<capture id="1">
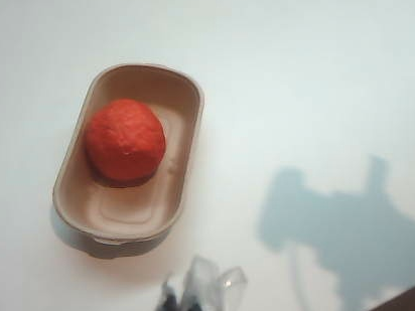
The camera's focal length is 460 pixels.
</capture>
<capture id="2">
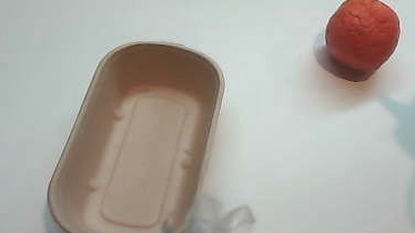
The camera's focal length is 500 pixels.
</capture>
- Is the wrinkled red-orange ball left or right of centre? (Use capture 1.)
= left
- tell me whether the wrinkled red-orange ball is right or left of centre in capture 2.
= right
